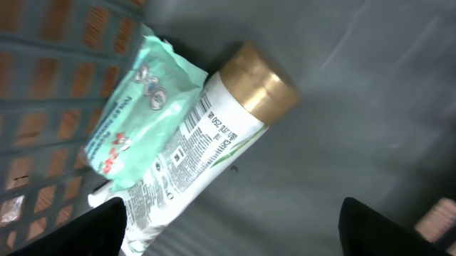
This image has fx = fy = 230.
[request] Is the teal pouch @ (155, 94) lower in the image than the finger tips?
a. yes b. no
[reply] b. no
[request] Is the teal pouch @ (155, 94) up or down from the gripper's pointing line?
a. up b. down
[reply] a. up
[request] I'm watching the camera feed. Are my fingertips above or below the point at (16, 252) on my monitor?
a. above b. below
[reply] a. above
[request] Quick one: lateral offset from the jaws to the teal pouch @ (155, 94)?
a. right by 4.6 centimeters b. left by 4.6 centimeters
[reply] b. left by 4.6 centimeters
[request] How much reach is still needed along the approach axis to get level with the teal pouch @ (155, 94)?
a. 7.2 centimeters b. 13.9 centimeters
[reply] a. 7.2 centimeters
